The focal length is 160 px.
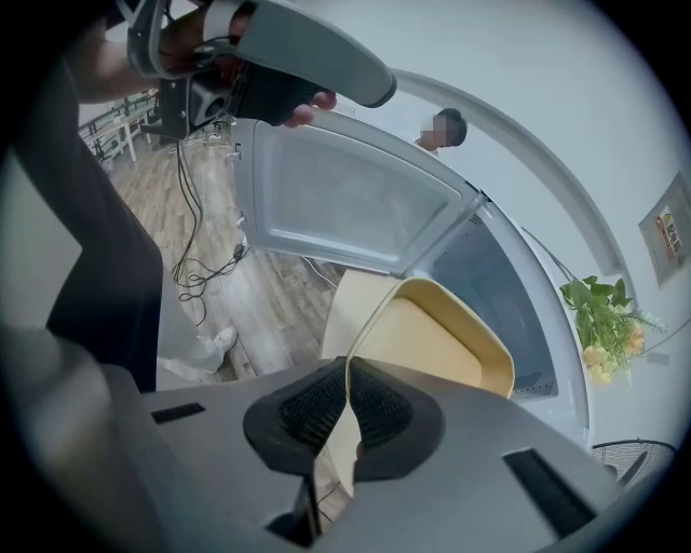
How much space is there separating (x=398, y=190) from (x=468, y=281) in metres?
0.39

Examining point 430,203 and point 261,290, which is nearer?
point 430,203

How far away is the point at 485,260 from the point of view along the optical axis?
0.37 metres

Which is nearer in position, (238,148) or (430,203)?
(238,148)

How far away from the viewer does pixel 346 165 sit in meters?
0.18

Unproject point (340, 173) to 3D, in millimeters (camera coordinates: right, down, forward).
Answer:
(-9, -137, 195)

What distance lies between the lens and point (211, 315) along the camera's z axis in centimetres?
82.3

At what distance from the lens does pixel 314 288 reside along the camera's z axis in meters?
1.15

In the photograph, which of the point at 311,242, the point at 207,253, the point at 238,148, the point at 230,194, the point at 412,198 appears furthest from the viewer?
the point at 230,194

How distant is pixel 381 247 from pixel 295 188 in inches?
7.56

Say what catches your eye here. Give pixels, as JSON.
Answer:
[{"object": "container", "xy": [448, 347]}]

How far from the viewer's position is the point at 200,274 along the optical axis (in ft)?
2.98

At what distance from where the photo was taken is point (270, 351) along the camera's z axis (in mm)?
852

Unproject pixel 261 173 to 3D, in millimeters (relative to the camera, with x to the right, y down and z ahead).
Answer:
(-113, -138, 181)

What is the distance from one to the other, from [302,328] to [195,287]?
0.79 metres

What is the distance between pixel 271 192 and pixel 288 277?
975 mm

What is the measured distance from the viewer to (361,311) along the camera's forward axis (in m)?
0.32

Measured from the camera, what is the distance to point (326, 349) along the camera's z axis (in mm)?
257
